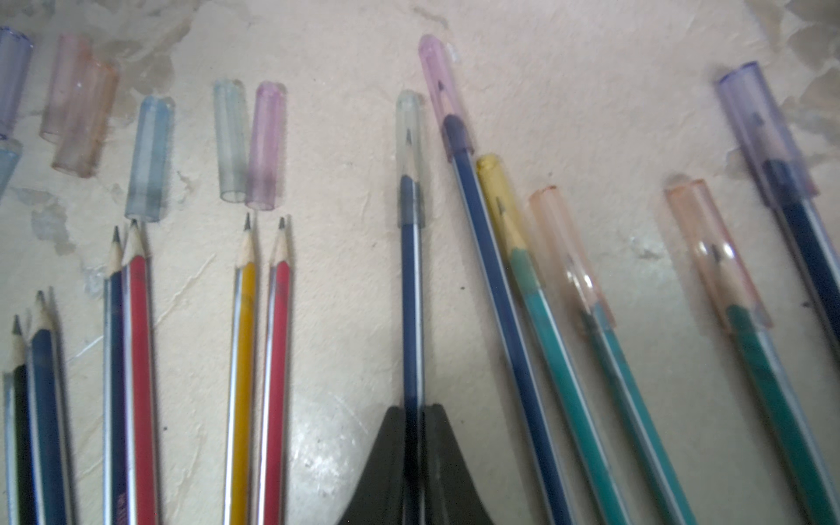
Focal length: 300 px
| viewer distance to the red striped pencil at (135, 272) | 11.1 centimeters |
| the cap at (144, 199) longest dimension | 5.2 centimeters |
